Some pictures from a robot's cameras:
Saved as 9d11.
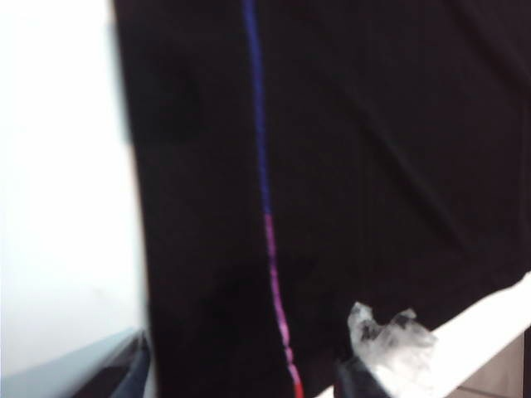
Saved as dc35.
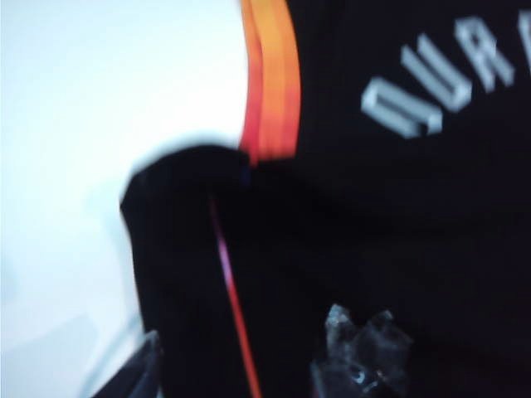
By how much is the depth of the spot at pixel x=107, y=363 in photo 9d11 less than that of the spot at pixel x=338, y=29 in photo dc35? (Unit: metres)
0.115 meters.
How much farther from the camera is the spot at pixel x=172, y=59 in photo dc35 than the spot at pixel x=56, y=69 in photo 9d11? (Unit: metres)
0.116 meters.
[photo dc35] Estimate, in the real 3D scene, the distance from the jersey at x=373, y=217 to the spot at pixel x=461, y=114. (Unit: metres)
0.080 meters.
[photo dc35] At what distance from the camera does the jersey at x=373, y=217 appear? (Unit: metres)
0.171 meters.
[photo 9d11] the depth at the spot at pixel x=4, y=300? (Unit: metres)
0.080 meters.
